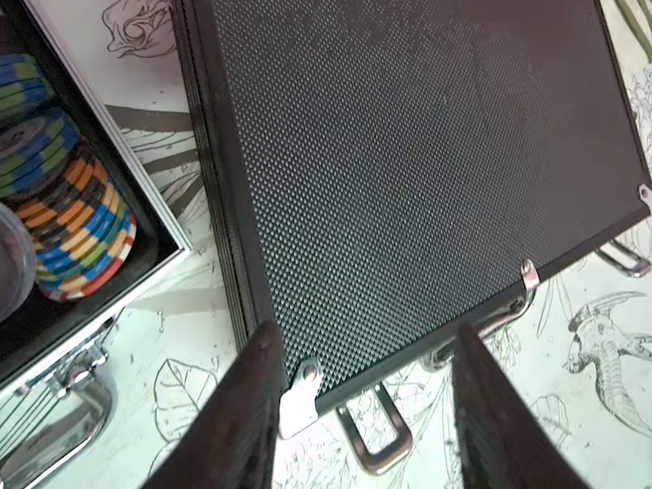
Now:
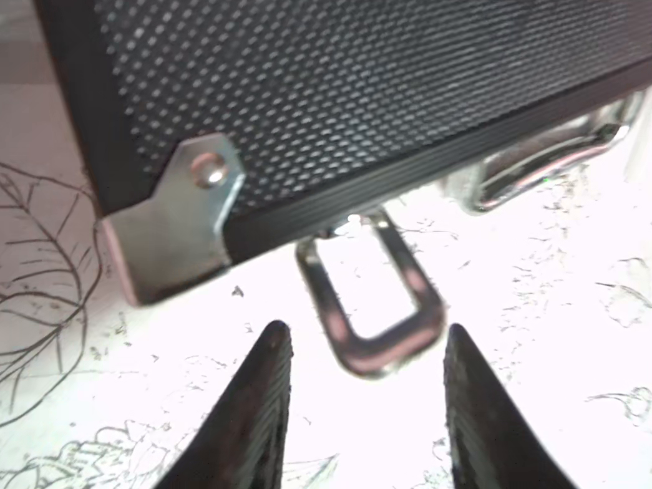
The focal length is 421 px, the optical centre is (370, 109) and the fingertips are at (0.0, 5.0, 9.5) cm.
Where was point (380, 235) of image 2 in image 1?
[377, 394]
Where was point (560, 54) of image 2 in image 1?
[475, 281]
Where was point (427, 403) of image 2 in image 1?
out of view
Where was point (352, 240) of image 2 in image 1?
[366, 399]
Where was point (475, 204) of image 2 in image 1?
[432, 364]
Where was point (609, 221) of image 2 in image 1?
[529, 367]
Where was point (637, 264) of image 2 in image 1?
[554, 399]
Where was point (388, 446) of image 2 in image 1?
out of view
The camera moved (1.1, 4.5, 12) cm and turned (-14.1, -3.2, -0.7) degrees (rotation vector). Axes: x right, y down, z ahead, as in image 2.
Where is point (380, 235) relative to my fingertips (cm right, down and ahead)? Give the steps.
Same point in image 1: (377, 394)
Lens distortion: small, but non-square pixels can throw off triangulation
Depth by eye ≈ 10.6 cm
Right of the camera ≈ 0.3 cm
Down from the camera ≈ 3.0 cm
Offset = (right, down, depth) - fingertips = (0.3, 3.0, 10.6) - (0.0, 5.0, 9.5) = (0.3, -2.0, 1.1) cm
Between the fingers? no
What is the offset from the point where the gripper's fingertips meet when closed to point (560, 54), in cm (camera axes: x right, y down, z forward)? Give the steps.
Same point in image 1: (475, 281)
Lens distortion: small, but non-square pixels can throw off triangulation
Depth by eye ≈ 10.4 cm
Right of the camera = (x - centre x) · depth / focal length = (560 - 370) · 10.4 / 421 = 4.7 cm
Down from the camera = (y - centre y) · depth / focal length = (54 - 109) · 10.4 / 421 = -1.4 cm
Offset = (right, down, depth) - fingertips = (4.7, -1.4, 10.4) - (0.0, 5.0, 9.5) = (4.7, -6.4, 0.9) cm
Between the fingers? no
